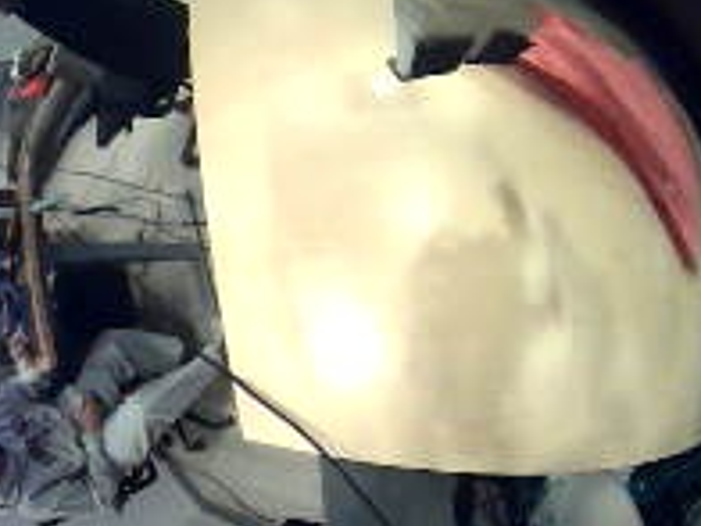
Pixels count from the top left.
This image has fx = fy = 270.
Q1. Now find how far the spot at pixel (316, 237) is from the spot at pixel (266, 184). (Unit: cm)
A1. 8.0 cm

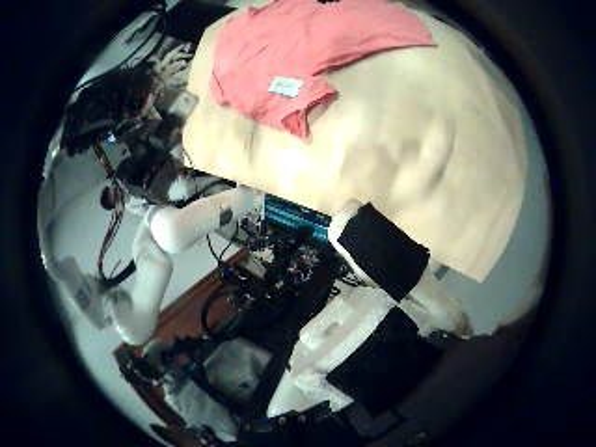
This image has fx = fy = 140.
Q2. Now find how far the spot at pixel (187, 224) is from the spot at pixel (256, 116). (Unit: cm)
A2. 30.5 cm

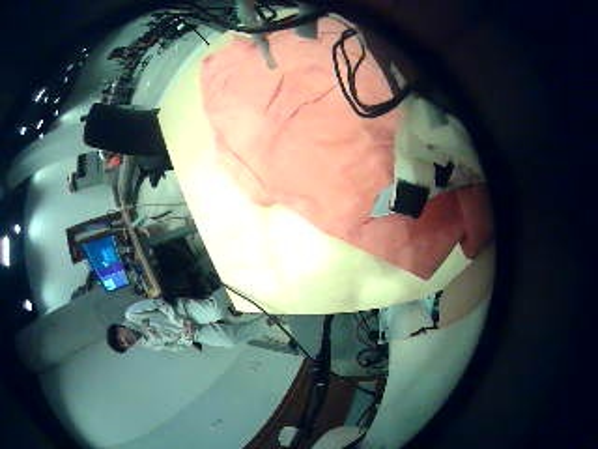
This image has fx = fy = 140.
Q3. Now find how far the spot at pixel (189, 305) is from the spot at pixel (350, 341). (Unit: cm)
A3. 114.5 cm

